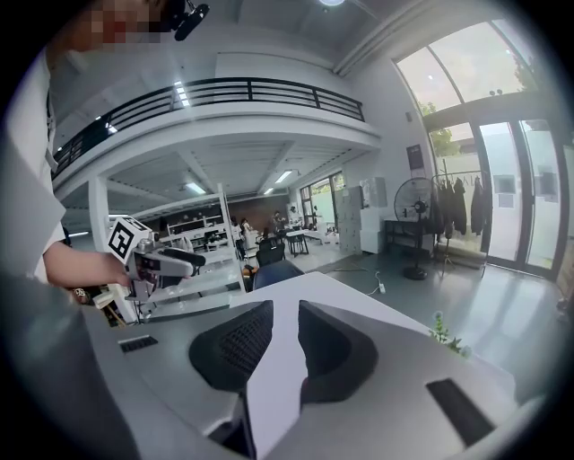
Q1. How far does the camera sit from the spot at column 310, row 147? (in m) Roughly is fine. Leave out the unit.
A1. 2.93

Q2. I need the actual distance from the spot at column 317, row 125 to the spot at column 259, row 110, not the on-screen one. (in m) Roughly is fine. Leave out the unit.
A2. 0.98

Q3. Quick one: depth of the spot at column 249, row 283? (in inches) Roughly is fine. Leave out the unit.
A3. 90

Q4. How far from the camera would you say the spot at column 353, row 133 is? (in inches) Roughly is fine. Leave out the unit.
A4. 85

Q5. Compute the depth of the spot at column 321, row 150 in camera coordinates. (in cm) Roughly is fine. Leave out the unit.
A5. 315

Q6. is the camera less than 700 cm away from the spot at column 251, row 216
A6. Yep.

